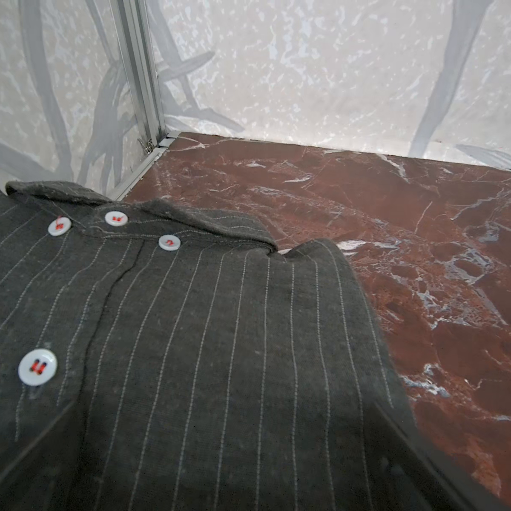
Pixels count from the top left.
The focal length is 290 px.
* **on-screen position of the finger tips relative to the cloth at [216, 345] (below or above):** below
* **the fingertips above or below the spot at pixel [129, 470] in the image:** above
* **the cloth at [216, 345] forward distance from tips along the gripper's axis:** 0.038 metres
